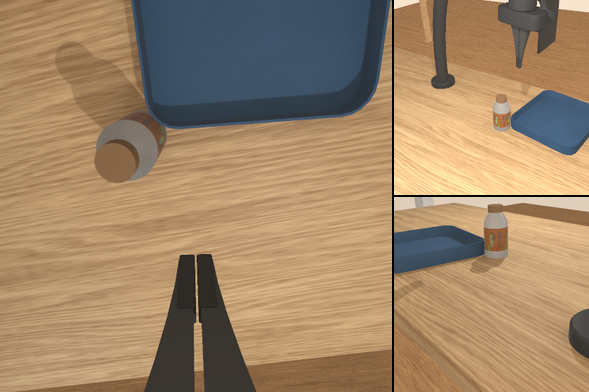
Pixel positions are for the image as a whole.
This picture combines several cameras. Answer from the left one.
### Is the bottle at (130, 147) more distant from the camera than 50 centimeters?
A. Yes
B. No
B.

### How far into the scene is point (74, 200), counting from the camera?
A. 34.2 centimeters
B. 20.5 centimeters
A.

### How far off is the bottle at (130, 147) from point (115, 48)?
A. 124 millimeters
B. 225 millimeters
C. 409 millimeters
A.

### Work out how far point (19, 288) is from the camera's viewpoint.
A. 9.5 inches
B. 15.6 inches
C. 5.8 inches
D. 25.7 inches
B.

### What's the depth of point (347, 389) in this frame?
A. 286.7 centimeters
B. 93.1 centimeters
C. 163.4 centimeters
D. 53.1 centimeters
C.

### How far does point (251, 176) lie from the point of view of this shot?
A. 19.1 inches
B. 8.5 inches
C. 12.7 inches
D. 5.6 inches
C.

